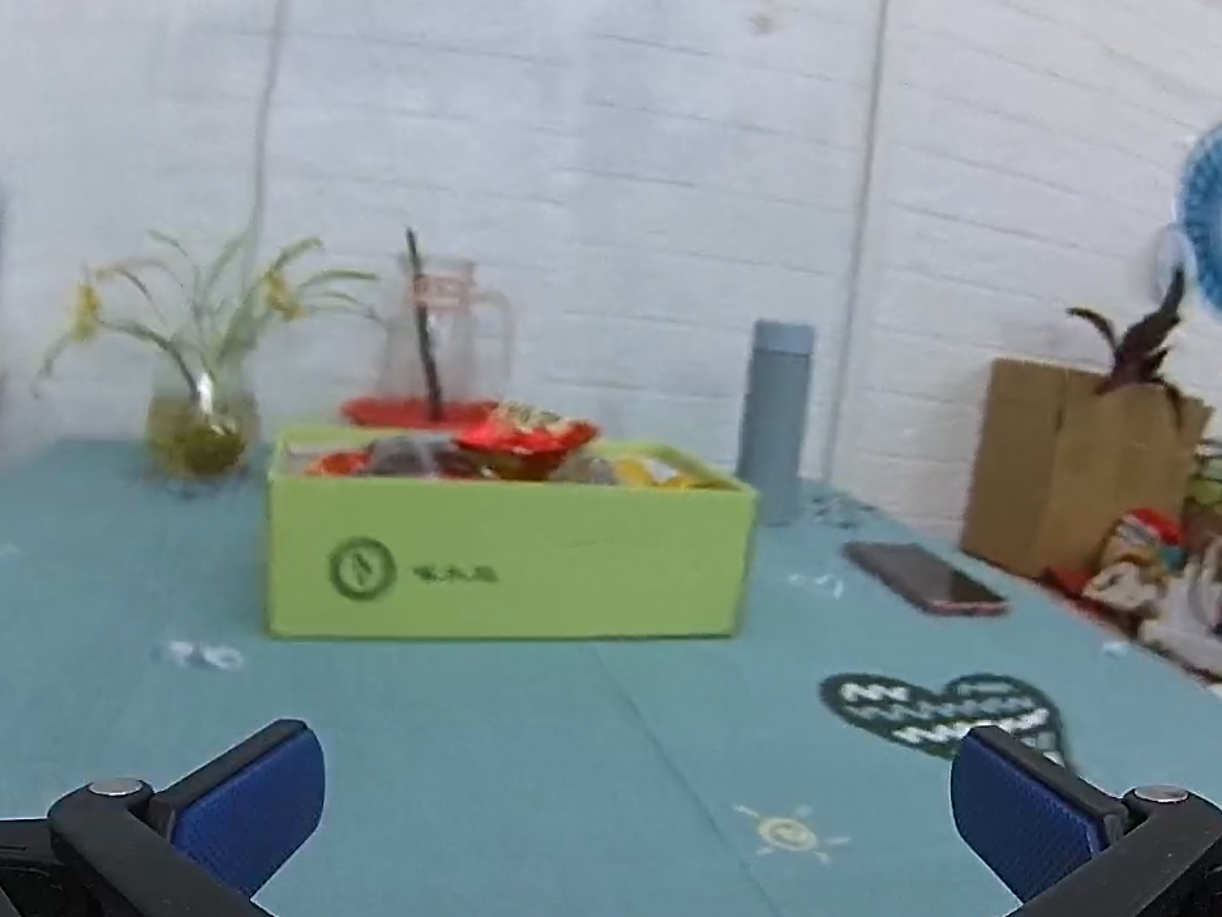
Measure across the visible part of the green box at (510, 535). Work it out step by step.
True span: about 28.1 cm
Edges: (266, 532), (750, 539)
Span in the image = sqrt((750 - 266)^2 + (539 - 532)^2) = 484 px
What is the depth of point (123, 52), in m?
0.838
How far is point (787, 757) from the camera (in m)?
0.454
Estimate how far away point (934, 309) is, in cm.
116.4
